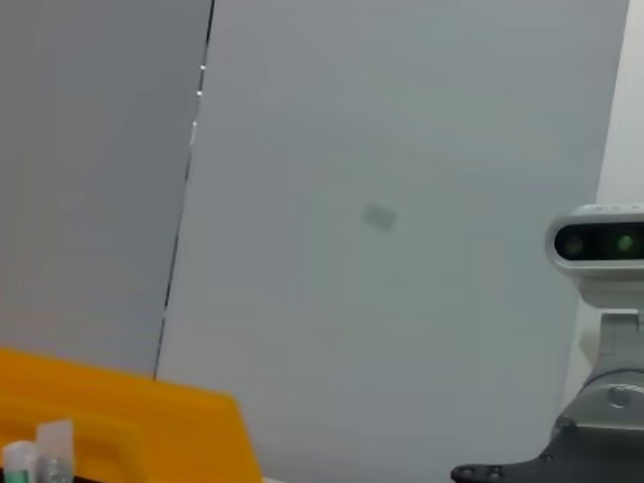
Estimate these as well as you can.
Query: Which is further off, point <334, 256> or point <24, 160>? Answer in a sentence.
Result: Point <334, 256> is more distant.
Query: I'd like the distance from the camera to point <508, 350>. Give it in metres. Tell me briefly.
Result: 0.917 m.
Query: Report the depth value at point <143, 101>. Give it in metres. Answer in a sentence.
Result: The depth is 0.873 m.
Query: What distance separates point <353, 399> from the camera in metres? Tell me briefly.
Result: Maybe 0.939 m.
